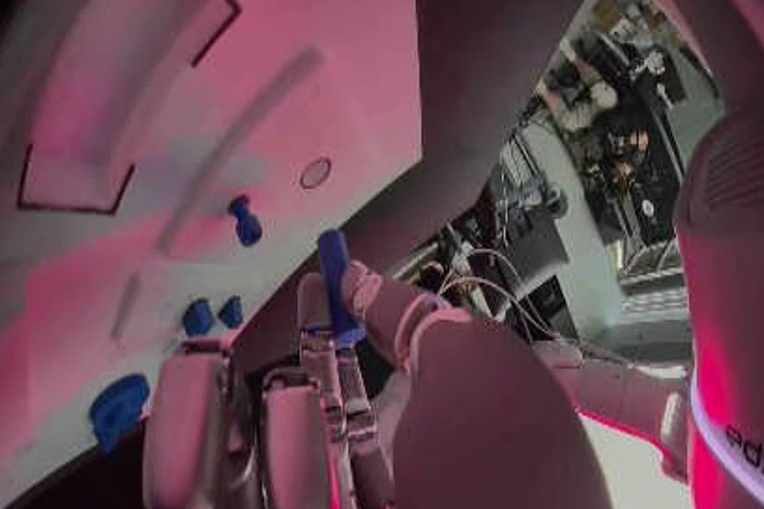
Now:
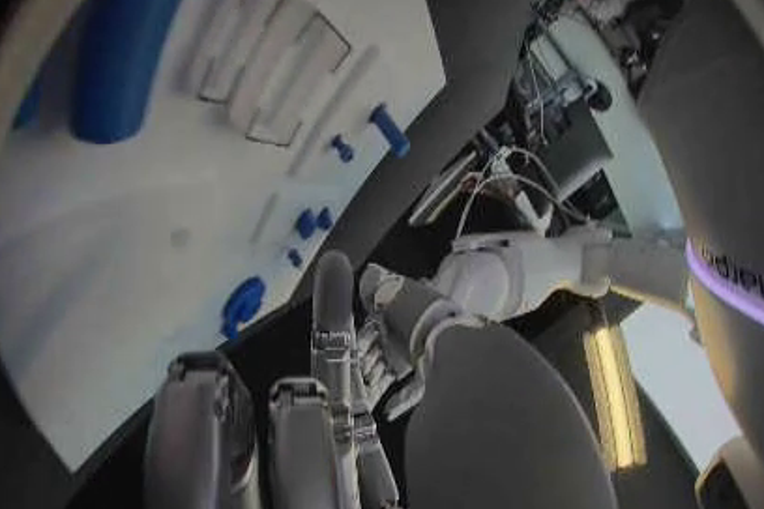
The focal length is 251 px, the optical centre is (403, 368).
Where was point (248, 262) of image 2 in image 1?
[115, 359]
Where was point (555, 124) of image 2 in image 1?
[517, 226]
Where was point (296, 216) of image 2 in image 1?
[182, 306]
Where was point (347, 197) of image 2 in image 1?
[268, 286]
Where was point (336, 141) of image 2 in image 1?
[235, 206]
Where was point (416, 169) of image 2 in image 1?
[370, 257]
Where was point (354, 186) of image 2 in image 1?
[279, 272]
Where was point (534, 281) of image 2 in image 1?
hidden
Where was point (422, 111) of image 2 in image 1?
[382, 187]
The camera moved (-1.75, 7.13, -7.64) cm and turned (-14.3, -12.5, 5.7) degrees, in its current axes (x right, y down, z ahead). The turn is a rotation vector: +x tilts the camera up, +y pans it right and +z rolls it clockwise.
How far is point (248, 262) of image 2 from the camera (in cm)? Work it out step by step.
In image 1: (115, 359)
Lens distortion: too large to triangulate
Estimated depth ~ 22.6 cm
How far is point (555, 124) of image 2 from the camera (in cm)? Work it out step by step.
In image 1: (517, 226)
Lens distortion: too large to triangulate
Estimated depth ~ 107.0 cm
